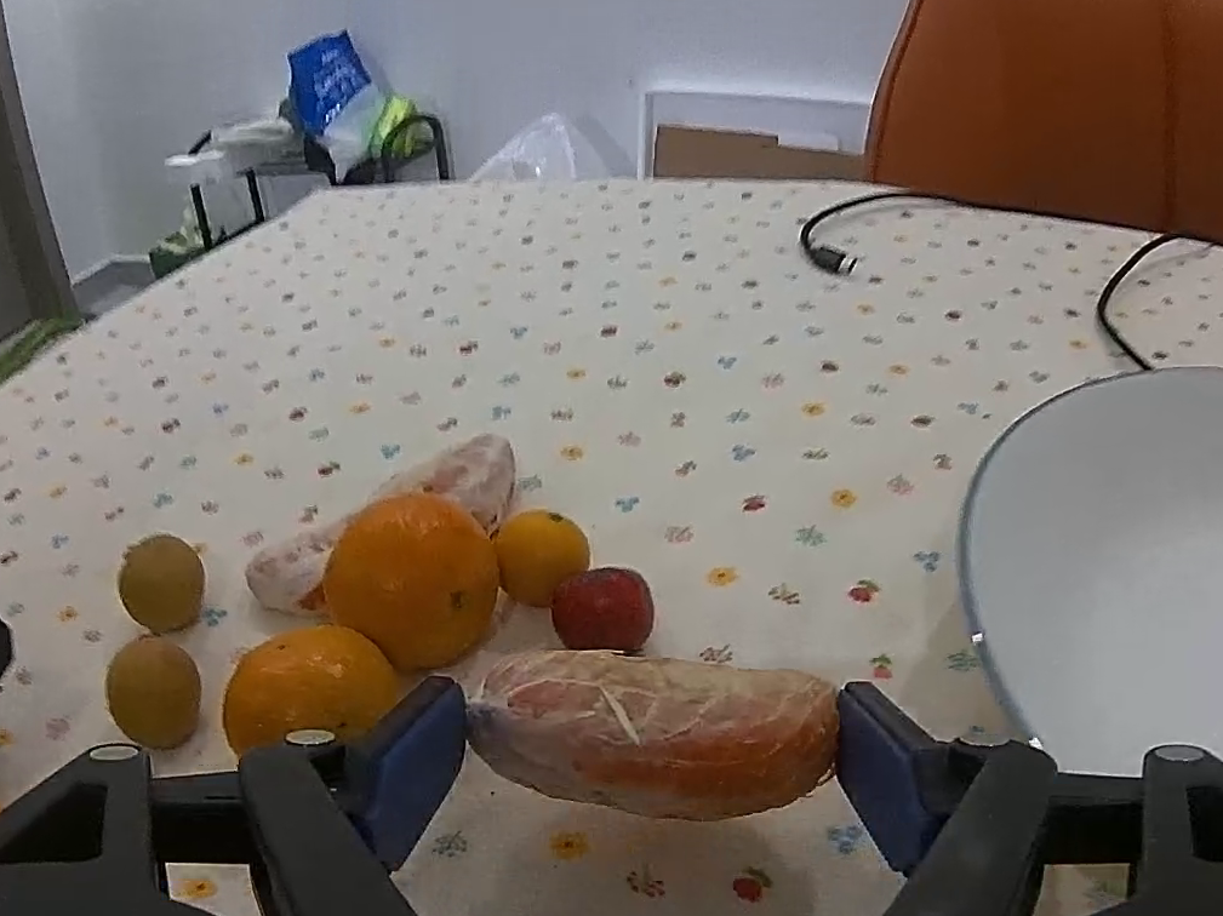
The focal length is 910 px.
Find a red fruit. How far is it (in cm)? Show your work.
Position in the image: (604, 610)
Edges: (550, 610), (653, 610)
Size in pixels = 653 − 550 = 103 px
True size ≈ 2.4 cm
Distance from the camera = focal length × true size ÷ size in pixels = 910 × 2.4 ÷ 103 = 21.2 cm
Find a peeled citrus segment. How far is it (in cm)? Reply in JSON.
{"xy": [658, 734], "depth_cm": 12.7}
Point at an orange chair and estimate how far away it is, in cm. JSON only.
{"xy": [1161, 80], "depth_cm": 52.9}
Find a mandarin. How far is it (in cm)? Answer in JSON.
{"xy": [543, 555], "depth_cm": 22.3}
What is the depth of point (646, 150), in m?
1.704
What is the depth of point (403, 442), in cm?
30.5
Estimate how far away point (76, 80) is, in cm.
208.1
